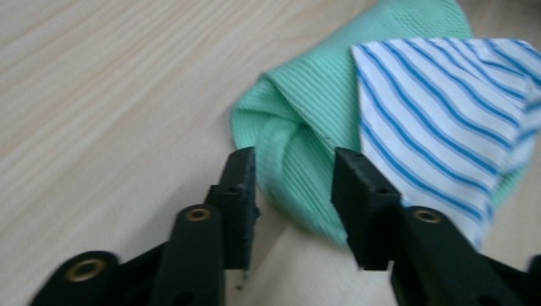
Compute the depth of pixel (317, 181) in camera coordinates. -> 130 mm
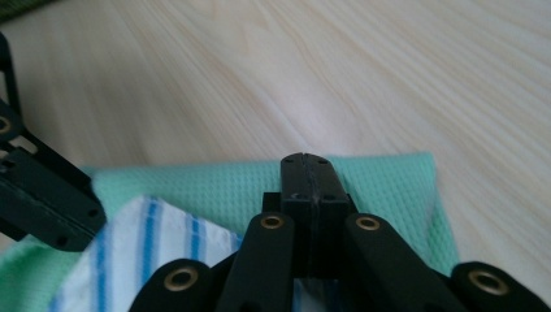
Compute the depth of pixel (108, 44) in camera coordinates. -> 181 mm
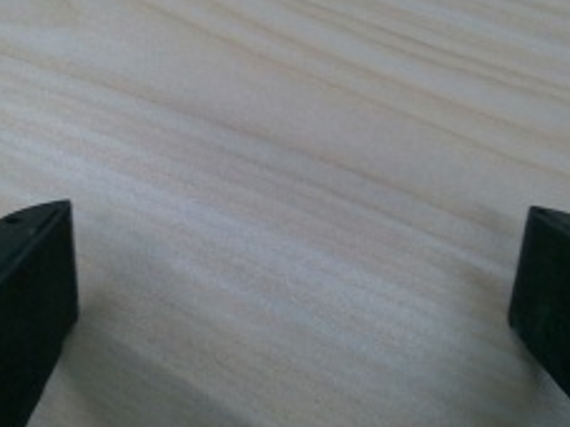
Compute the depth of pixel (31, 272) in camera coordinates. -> 69 mm
